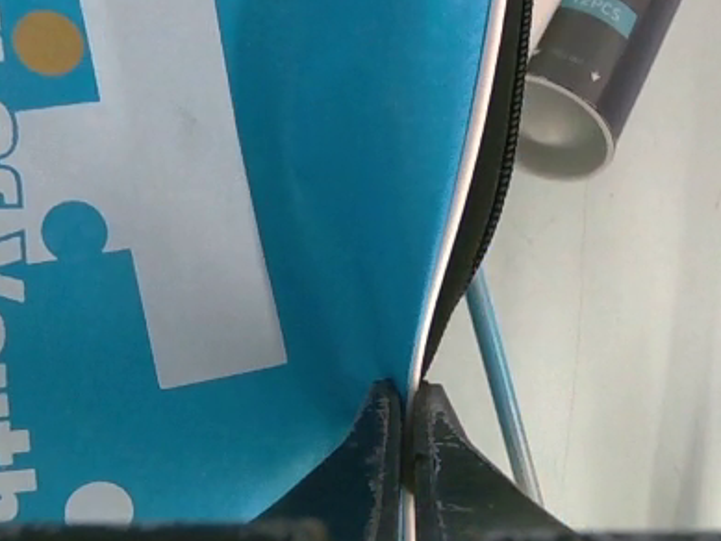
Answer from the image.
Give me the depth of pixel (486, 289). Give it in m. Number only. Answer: 0.334
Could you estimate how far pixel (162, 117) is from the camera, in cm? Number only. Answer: 16.7
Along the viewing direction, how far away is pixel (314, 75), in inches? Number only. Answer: 6.2
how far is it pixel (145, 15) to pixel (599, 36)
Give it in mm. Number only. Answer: 192
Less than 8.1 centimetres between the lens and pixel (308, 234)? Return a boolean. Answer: False
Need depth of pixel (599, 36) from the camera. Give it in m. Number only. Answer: 0.289
